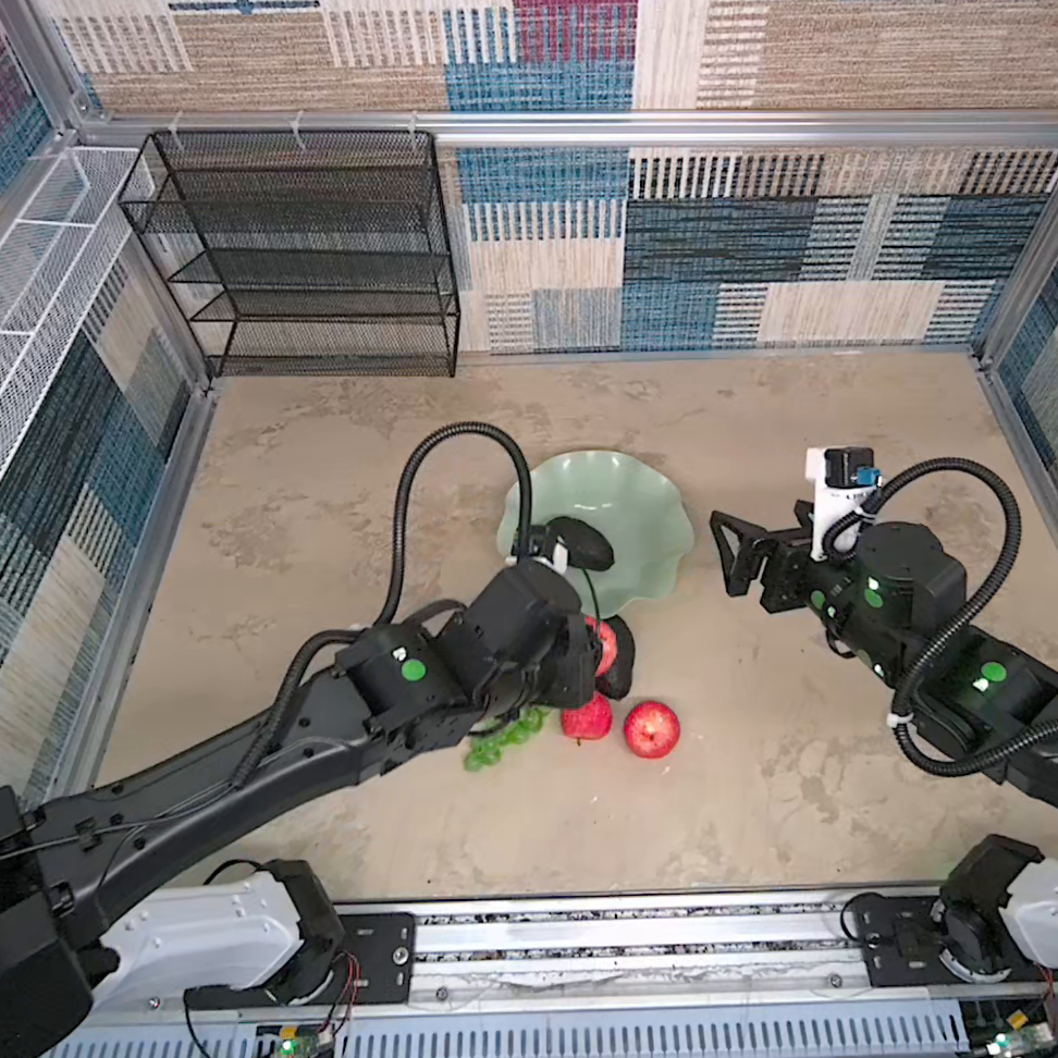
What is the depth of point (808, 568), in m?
0.675
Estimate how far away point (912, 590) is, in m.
0.555
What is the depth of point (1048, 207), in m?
1.077
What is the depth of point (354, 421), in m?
1.165
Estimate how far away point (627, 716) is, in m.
0.859
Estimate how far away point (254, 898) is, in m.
0.612
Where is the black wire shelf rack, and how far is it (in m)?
(290, 254), 1.130 m
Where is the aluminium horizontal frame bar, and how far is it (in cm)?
(743, 123), 96.8 cm
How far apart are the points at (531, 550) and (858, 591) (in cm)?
25.7
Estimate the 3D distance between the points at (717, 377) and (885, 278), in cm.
27.4
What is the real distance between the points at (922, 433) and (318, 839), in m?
0.901
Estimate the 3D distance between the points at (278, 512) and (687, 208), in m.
0.666
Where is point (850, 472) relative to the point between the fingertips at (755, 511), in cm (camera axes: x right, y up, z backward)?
4.5, 4.1, 12.7
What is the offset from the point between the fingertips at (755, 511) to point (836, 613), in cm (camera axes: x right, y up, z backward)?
3.4, -6.9, 12.7
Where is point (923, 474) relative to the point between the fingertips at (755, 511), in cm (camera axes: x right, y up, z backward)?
9.3, 4.1, 14.7
